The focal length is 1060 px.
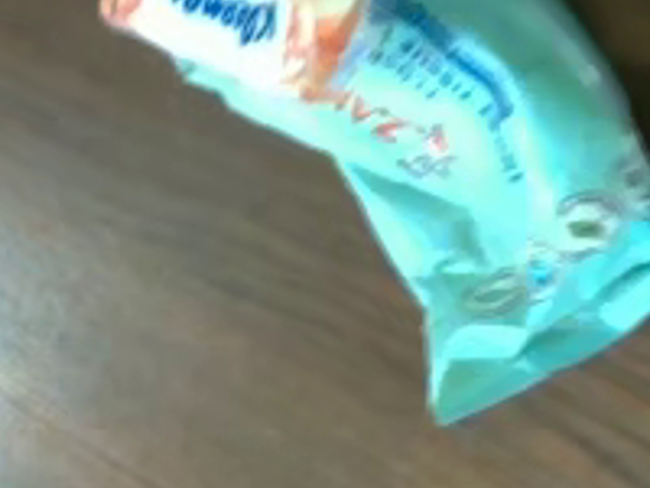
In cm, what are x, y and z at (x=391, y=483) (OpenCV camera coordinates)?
(1.8, 6.1, 27.5)

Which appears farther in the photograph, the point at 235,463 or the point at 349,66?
the point at 235,463

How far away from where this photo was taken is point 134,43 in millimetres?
282

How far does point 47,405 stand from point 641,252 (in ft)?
0.590

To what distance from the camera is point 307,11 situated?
0.200 metres

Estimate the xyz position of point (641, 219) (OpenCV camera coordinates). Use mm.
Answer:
(63, -5, 202)

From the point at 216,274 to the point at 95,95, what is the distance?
0.058 meters

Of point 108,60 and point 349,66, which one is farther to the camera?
point 108,60

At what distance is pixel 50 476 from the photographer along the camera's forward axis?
0.316 m

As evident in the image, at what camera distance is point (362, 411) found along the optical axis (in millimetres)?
275

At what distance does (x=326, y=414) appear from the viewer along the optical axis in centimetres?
27.9

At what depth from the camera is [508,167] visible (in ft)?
0.689

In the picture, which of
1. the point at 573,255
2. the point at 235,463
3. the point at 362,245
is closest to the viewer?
the point at 573,255

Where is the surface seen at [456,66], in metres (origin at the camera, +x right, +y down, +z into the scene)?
(0.027, -0.036, 0.212)

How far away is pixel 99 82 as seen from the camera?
0.947ft

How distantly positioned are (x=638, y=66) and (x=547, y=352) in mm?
70

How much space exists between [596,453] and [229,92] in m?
0.123

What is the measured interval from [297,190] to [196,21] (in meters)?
0.069

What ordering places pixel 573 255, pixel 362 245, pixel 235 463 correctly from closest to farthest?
pixel 573 255 → pixel 362 245 → pixel 235 463

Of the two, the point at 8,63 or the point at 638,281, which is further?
the point at 8,63

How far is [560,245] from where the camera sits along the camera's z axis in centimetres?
20.4

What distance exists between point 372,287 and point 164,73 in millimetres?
78

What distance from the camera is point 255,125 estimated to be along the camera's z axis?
27.3cm
